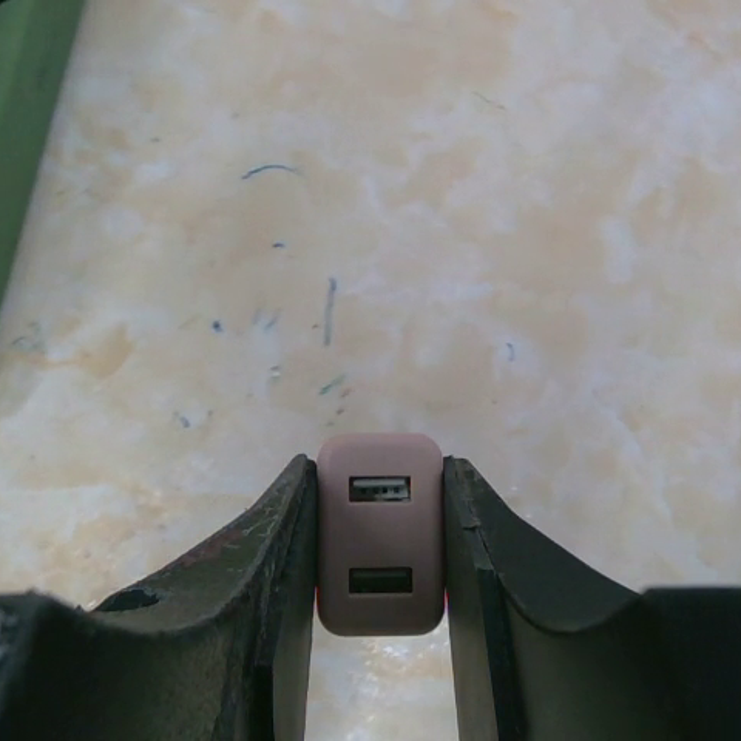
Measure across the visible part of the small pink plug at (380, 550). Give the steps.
True size: about 3.9 cm
Opposite edges: (379, 434), (381, 634)
Apparent size = sqrt((381 - 379)^2 + (634 - 434)^2) = 200 px
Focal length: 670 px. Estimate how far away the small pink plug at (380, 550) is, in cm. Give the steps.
Distance from the camera = focal length * true size / apparent size = 670 * 3.9 / 200 = 13.1 cm
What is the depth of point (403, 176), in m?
0.243
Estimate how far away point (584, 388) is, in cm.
24.4
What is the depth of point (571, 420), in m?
0.242
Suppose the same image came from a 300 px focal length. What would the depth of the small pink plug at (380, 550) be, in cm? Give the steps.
Distance from the camera = focal length * true size / apparent size = 300 * 3.9 / 200 = 5.8 cm
